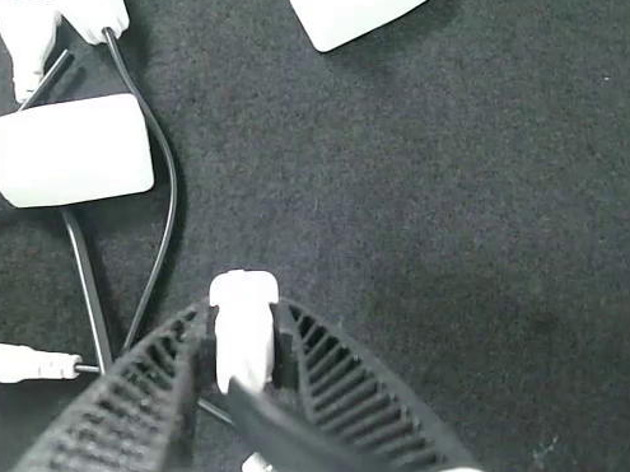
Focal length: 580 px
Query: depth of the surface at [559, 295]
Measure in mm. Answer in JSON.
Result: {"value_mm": 180}
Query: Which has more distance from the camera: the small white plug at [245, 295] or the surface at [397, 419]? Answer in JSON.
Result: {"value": "small white plug at [245, 295]"}
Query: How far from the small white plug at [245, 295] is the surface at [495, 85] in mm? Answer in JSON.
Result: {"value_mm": 122}
